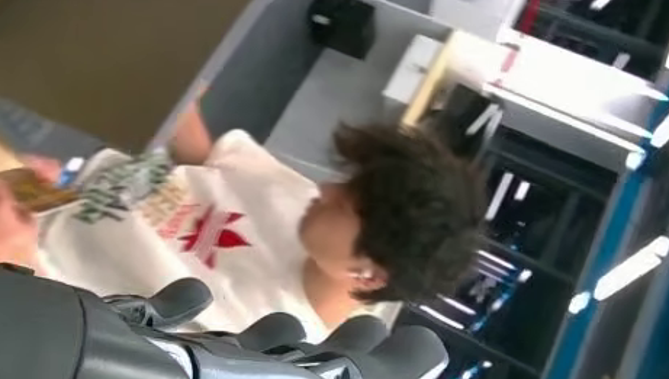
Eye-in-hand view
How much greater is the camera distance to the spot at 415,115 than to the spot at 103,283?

2.08 m

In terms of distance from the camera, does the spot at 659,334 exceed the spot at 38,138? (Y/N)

Y

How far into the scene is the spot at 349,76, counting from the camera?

3.31 m

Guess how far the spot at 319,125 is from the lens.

3.25 m

